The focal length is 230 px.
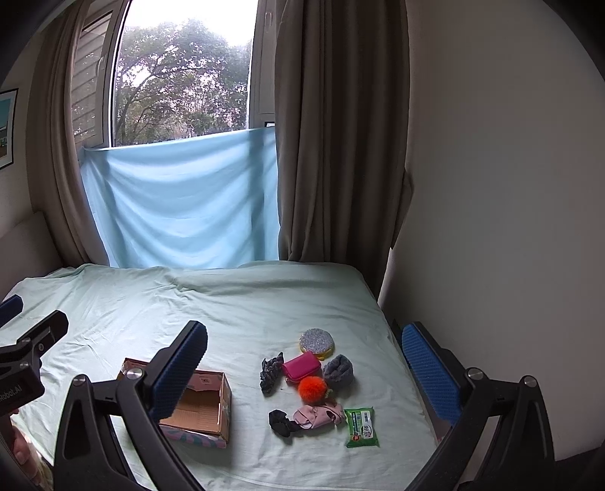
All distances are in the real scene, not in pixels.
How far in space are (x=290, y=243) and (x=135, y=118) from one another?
1096 millimetres

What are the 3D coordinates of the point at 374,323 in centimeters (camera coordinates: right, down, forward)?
(25.3, 23.2, 76.4)

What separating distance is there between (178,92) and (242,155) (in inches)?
20.35

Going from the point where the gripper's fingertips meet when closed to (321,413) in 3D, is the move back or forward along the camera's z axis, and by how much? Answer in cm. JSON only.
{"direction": "forward", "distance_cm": 33.5}

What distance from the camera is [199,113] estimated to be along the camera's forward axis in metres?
0.898

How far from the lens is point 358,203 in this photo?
1012 millimetres

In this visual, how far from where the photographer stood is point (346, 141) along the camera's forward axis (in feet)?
2.777

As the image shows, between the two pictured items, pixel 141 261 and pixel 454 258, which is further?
pixel 141 261

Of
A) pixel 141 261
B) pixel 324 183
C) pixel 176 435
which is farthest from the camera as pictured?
pixel 141 261

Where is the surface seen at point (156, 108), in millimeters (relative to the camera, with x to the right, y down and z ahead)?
(-751, -770, 834)

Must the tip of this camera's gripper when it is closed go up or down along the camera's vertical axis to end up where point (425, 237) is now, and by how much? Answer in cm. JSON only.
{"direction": "up", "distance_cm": 11.2}

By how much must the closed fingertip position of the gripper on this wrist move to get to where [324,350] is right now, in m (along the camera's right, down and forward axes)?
(0.066, 0.241, 0.526)

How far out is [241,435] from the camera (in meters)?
0.426

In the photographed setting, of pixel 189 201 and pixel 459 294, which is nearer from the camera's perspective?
pixel 459 294

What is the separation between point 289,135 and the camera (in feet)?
2.578

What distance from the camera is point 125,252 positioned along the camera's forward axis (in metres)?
1.147

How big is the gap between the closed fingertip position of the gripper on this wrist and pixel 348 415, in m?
0.501

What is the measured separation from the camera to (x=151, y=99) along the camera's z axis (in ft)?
2.626

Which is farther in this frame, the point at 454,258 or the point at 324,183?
the point at 324,183

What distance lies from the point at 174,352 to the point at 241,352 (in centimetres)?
64.1

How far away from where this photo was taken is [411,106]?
74.0 centimetres

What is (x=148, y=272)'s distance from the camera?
94.8 centimetres

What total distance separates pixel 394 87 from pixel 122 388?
3.594 ft

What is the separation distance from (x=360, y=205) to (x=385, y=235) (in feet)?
0.583

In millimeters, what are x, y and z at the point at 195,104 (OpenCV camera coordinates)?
(-527, -755, 873)

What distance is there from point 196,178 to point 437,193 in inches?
41.82

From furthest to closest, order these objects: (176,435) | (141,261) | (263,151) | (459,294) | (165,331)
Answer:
(141,261) > (263,151) > (165,331) > (459,294) > (176,435)
